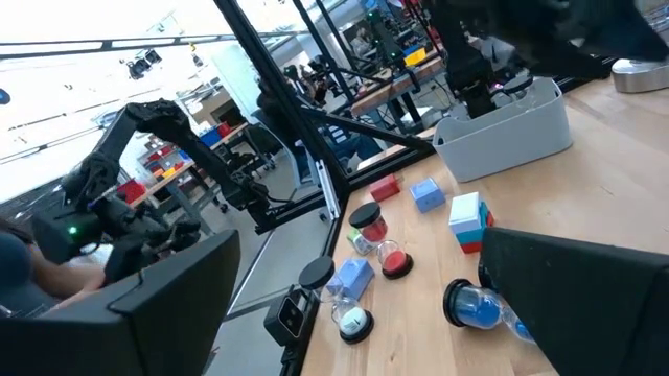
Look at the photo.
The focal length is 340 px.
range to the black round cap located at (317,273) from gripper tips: 286 millimetres.
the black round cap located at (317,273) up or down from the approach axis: Down.
